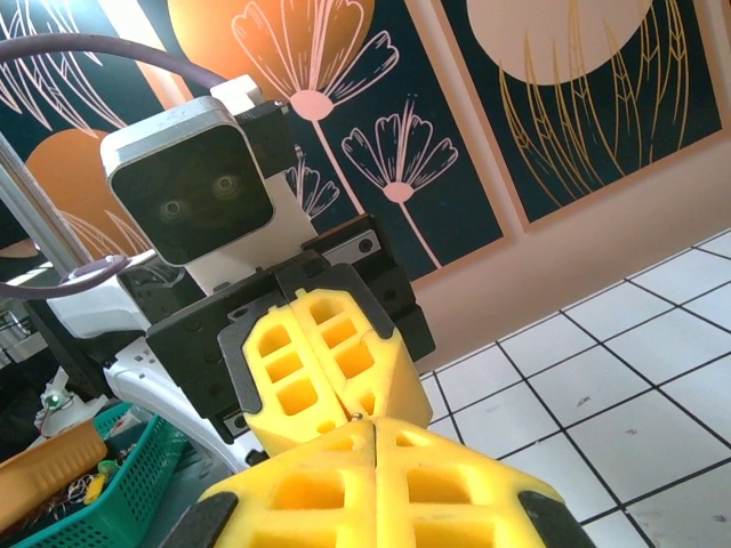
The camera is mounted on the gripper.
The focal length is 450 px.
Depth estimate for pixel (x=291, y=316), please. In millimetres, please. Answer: 150
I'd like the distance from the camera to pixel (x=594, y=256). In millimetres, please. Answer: 688
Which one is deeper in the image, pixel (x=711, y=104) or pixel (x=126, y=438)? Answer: pixel (x=126, y=438)
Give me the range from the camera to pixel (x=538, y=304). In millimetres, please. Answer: 695
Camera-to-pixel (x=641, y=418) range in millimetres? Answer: 423
